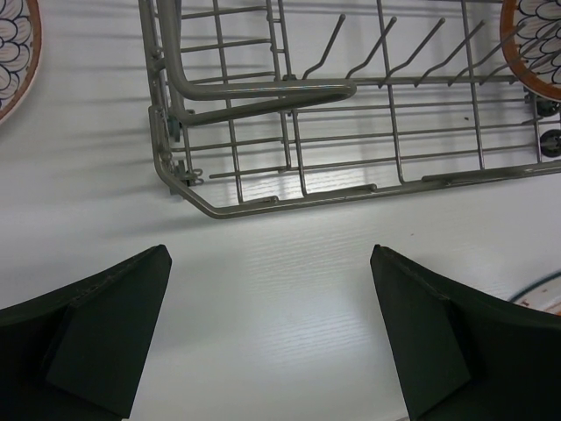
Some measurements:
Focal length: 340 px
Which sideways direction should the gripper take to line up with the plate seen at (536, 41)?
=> right
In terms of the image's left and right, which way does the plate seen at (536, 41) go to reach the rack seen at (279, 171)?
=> left
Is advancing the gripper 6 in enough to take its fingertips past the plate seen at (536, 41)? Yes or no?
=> no
